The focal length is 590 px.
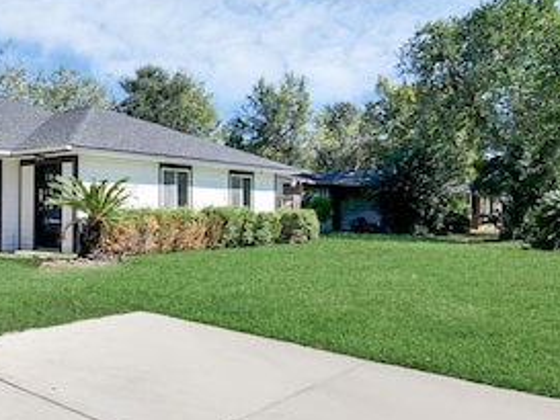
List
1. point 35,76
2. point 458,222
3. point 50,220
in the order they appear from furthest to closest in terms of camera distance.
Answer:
point 35,76
point 458,222
point 50,220

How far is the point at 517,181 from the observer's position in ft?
82.6

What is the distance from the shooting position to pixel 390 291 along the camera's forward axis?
32.5ft

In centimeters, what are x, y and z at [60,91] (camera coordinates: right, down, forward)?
(-1487, -812, 3818)

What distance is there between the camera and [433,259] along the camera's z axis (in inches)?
599

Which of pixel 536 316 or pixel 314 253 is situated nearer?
pixel 536 316

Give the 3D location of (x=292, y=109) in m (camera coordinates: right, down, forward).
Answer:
(0.57, -7.42, 45.07)

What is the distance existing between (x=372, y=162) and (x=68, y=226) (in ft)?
108

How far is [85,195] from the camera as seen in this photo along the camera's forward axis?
12.3 meters

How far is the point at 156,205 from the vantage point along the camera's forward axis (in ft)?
54.4

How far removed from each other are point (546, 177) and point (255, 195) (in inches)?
423

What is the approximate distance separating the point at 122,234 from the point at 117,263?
1.07m

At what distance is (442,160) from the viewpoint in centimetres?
2746

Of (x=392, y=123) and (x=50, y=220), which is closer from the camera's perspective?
(x=50, y=220)

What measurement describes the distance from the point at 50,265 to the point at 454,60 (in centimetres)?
2232

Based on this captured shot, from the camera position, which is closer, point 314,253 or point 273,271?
point 273,271

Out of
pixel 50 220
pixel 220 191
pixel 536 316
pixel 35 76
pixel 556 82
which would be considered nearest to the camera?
pixel 536 316

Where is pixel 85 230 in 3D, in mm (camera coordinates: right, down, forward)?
(-4351, 453, 12663)

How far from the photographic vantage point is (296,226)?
19.3 m

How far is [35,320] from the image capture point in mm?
6728

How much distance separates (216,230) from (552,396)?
11307mm

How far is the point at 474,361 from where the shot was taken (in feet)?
20.2

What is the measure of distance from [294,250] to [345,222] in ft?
49.7
